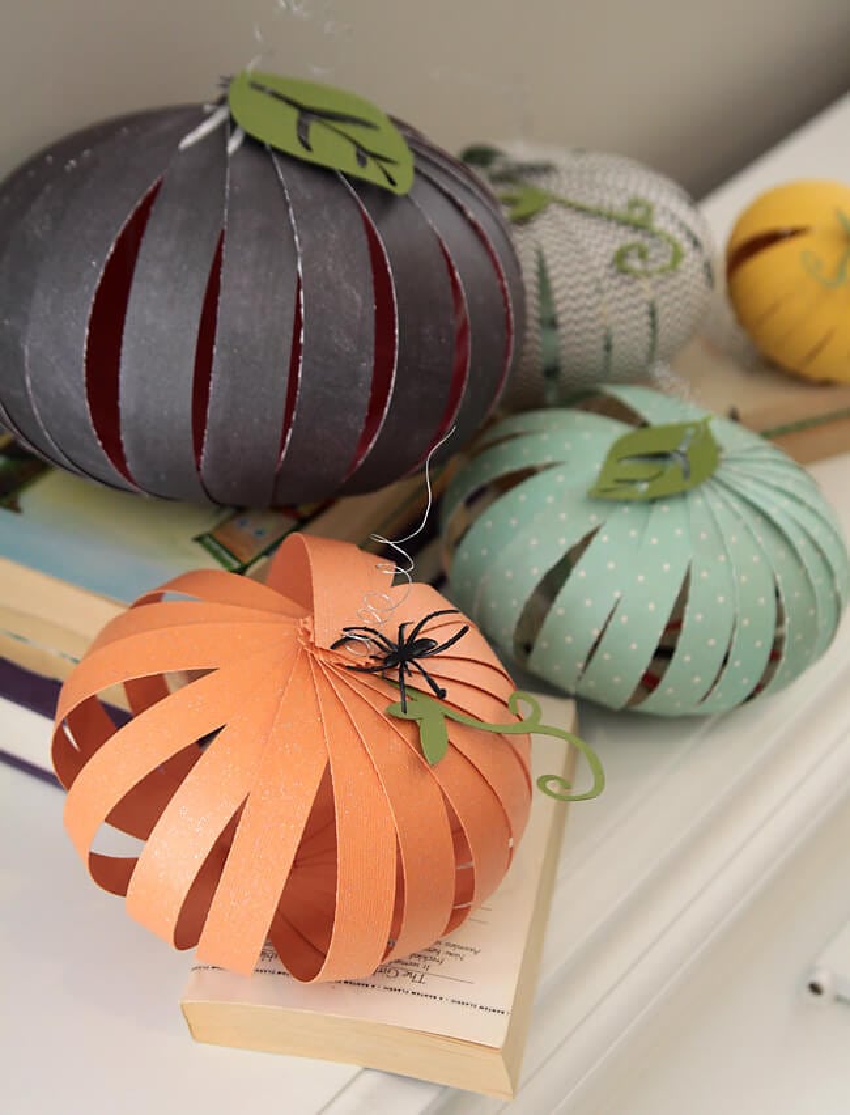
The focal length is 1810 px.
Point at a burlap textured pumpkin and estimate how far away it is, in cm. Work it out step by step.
Location: (598, 265)
Edges: (569, 149), (621, 380)
Apparent size = √((621 − 569)² + (380 − 149)²) = 237 px
True size ≈ 10.0 cm
Depth = focal length × true size / apparent size = 1810 × 10.0 / 237 = 76.4 cm
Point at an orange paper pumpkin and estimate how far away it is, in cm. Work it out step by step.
Location: (289, 767)
Edges: (66, 685), (513, 849)
Apparent size = √((513 − 66)² + (849 − 685)²) = 476 px
True size ≈ 14.6 cm
Depth = focal length × true size / apparent size = 1810 × 14.6 / 476 = 55.5 cm
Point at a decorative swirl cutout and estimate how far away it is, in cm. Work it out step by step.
Location: (522, 726)
Edges: (389, 706), (603, 771)
Apparent size = √((603 − 389)² + (771 − 706)²) = 224 px
True size ≈ 6.8 cm
Depth = focal length × true size / apparent size = 1810 × 6.8 / 224 = 54.9 cm
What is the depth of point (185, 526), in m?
0.691
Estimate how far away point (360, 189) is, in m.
0.629
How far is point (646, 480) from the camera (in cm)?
66.0
